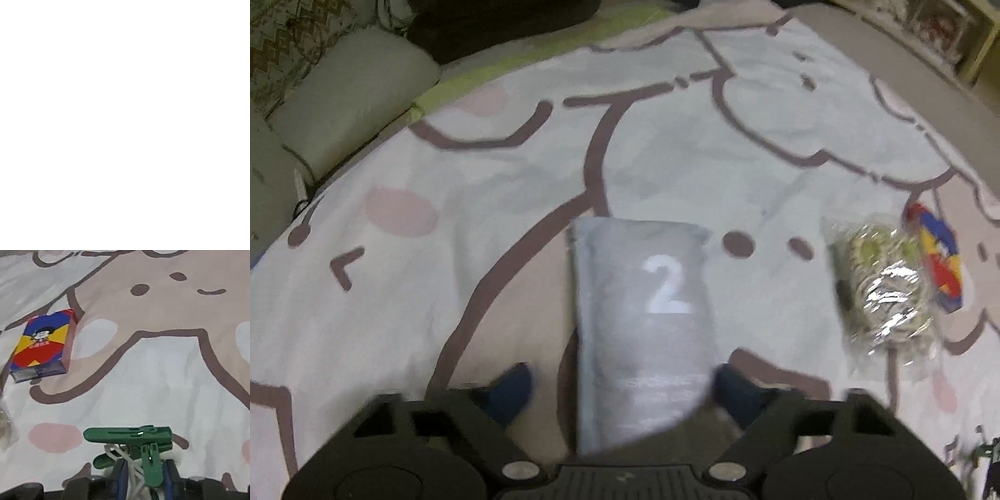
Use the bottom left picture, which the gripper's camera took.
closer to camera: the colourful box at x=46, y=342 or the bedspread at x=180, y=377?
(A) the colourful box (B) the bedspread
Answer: (B) the bedspread
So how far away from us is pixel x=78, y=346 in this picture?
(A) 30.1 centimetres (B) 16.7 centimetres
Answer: (A) 30.1 centimetres
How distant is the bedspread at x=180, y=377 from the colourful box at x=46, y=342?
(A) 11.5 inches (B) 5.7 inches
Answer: (B) 5.7 inches
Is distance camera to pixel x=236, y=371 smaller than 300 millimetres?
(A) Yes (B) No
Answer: (A) Yes
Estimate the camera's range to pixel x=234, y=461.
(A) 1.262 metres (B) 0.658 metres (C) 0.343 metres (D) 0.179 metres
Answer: (D) 0.179 metres
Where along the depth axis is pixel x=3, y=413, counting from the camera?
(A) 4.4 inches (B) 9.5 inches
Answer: (B) 9.5 inches
